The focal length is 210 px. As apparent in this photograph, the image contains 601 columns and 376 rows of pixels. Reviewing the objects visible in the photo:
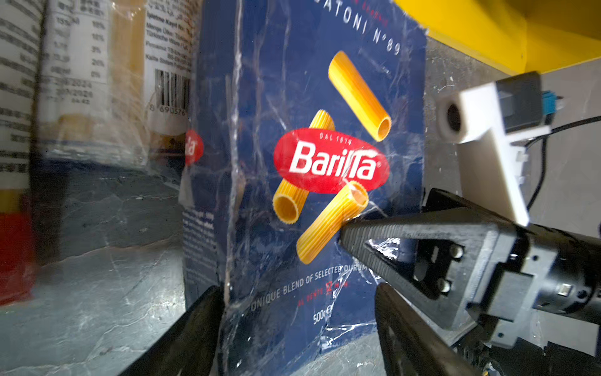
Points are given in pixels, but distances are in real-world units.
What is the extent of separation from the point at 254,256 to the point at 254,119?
57mm

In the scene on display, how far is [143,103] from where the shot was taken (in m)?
0.10

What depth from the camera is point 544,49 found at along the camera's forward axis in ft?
1.37

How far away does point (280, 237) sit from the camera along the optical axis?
0.348 ft

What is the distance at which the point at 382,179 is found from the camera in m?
0.15

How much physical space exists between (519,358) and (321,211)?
1.517 feet

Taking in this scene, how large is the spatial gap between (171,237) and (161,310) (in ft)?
0.15

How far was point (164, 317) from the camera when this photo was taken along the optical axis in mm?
138

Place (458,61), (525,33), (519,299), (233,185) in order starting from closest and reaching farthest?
(233,185) < (519,299) < (458,61) < (525,33)

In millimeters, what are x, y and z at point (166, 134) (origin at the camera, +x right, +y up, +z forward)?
(-70, 21, 110)

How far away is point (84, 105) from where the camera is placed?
0.304 feet

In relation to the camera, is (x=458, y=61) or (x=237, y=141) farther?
(x=458, y=61)

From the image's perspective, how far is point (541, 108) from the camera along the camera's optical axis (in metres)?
0.12

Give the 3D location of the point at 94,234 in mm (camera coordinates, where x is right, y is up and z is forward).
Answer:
(-118, -30, 121)

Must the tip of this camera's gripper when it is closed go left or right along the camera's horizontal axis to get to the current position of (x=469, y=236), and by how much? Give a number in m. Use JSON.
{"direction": "right", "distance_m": 0.096}

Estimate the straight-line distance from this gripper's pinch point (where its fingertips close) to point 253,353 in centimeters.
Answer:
3.2

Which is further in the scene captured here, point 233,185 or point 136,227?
point 136,227

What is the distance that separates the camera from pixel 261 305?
9.9 centimetres

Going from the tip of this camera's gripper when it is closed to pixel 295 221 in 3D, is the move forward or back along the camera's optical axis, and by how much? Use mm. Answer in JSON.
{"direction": "forward", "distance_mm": 18}

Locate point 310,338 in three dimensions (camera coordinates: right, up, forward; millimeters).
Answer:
(6, -89, 126)

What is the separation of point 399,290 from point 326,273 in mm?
50

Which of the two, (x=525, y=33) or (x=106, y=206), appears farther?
(x=525, y=33)

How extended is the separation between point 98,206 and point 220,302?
96mm

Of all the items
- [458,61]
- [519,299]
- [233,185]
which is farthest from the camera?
[458,61]

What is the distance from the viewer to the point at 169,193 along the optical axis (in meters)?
0.14

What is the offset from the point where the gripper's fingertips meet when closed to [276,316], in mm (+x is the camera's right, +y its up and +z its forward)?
(-11, -14, 12)

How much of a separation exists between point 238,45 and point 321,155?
62mm
